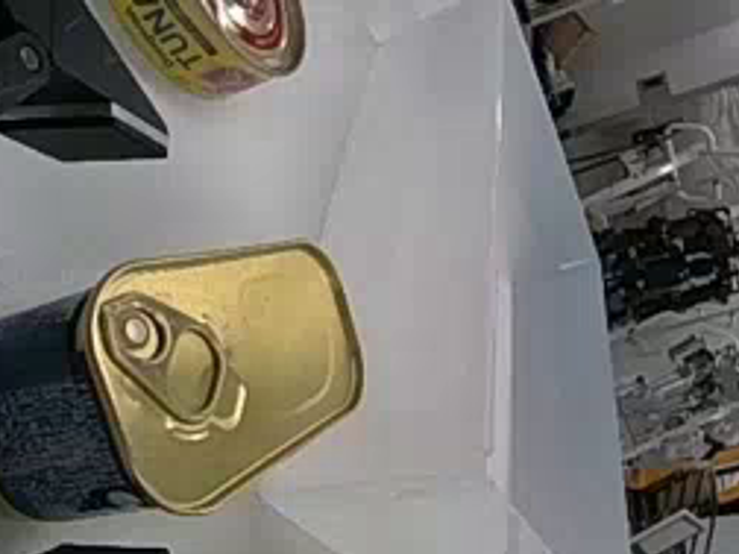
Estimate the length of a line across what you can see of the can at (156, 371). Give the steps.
Actual span ≈ 5.4 cm
Endpoints: (115, 272), (213, 504)
Span in the image = √((213 − 115)² + (504 − 272)²) = 252 px
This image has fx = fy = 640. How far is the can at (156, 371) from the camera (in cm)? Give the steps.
Distance from the camera = focal length × actual span / span in the image = 640 × 5.4 / 252 = 13.7 cm
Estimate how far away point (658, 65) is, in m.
4.757
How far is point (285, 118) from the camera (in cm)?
29.2
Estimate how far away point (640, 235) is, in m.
2.850
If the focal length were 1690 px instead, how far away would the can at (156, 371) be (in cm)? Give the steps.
Distance from the camera = focal length × actual span / span in the image = 1690 × 5.4 / 252 = 36.2 cm
